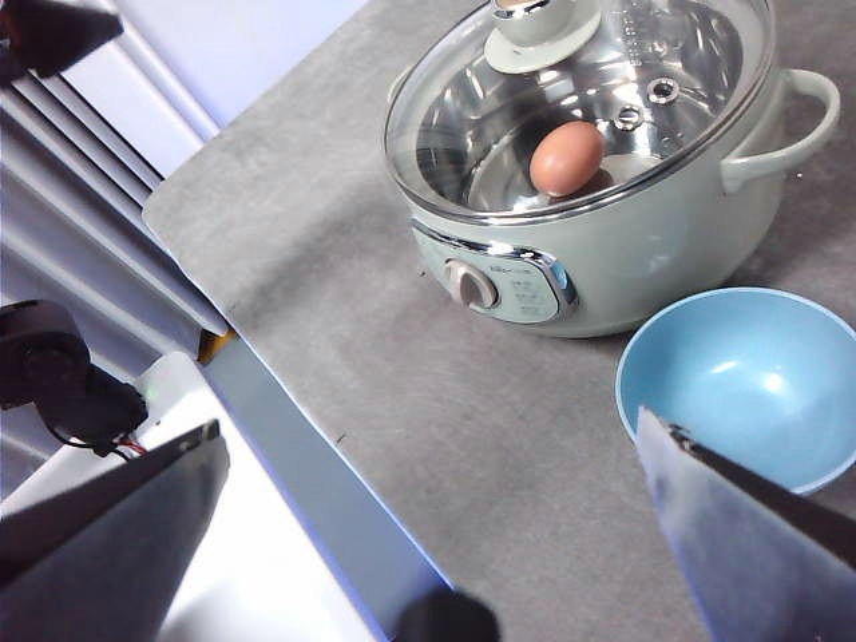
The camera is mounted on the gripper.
Does the shiny inner pot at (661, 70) lie left or right of the jaws? Answer in a sentence.
=> Compared with the jaws, the shiny inner pot is off to the right.
How far do the fingertips need to slide left or right to match up with the egg? I need it in centimeters. Answer in a sentence.
=> Centering the tool tip on the egg calls for a sideways translation of 8.9 centimetres to the right.
how far is the shiny inner pot in front of gripper along the direction its pointing
I need it in centimeters. Answer in a sentence.
=> The approach depth from the fingertips to the shiny inner pot is about 33.6 centimetres.
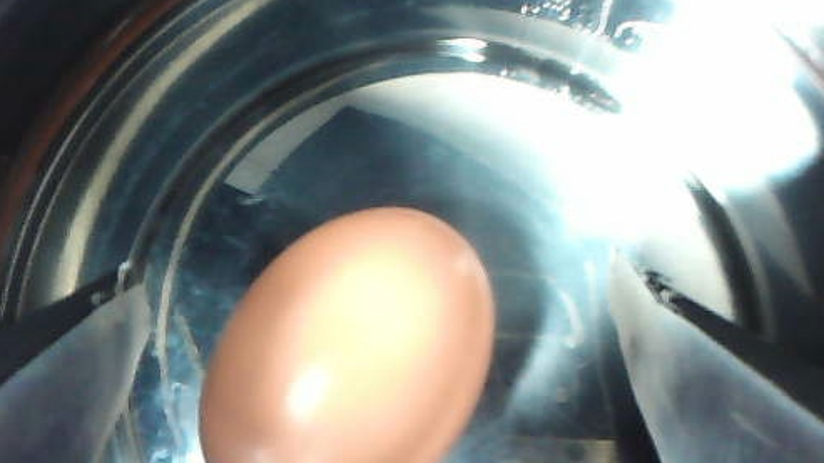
How far do the fingertips need to slide left or right to match up with the brown egg? I need it in centimeters. Answer in a sentence.
=> Centering the tool tip on the brown egg calls for a sideways translation of 0.5 centimetres to the left.
